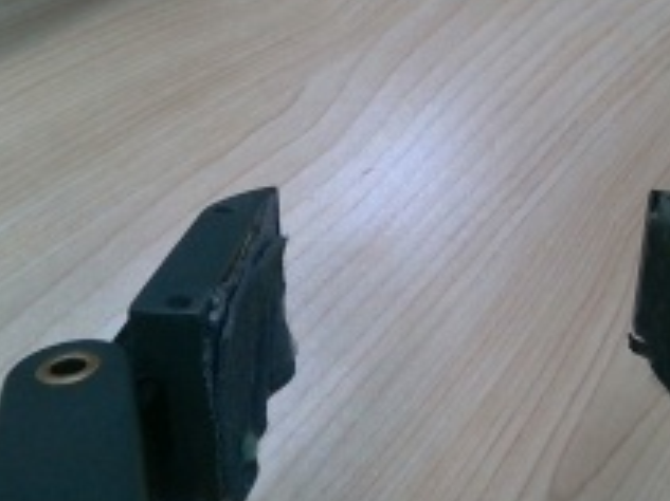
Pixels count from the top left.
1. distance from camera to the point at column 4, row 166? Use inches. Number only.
7.3
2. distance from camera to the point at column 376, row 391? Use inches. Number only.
6.7
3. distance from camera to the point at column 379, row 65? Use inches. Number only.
8.9
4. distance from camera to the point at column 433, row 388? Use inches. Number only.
6.8
